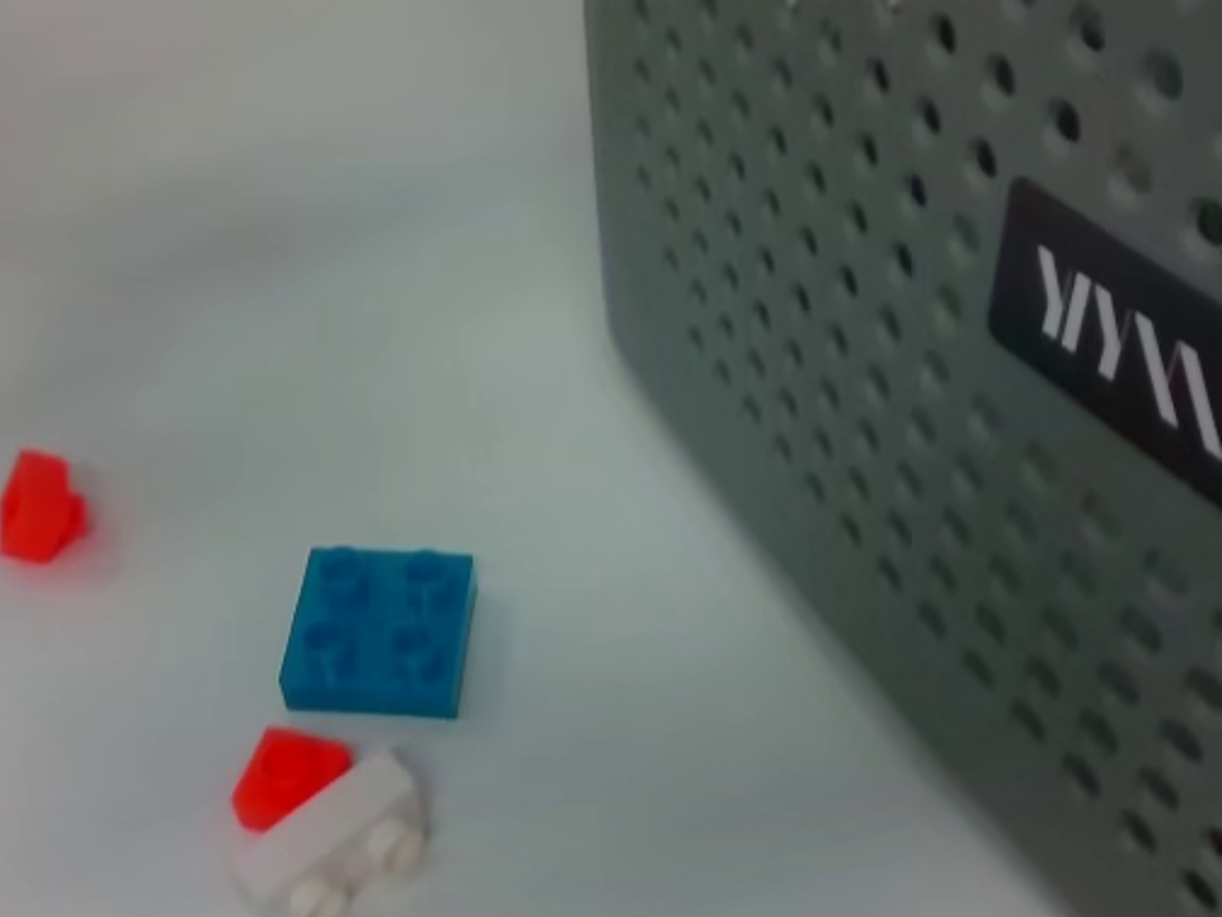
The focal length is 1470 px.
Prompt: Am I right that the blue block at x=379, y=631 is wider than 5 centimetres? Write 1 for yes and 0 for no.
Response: 0

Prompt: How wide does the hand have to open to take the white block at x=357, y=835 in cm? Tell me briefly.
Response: Roughly 1.6 centimetres.

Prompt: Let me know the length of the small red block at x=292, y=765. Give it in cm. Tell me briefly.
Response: I'd guess 1.8 centimetres.

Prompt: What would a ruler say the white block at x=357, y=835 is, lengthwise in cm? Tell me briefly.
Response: around 3.2 centimetres

